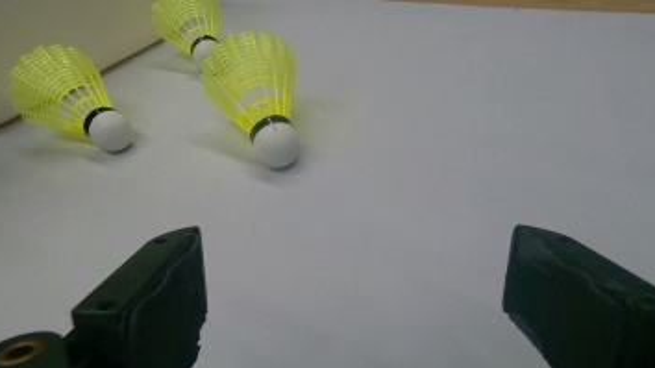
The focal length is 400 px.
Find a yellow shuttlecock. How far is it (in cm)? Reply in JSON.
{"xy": [58, 93], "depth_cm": 26.6}
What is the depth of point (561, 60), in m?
0.297
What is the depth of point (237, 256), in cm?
19.7
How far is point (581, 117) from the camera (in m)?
0.244
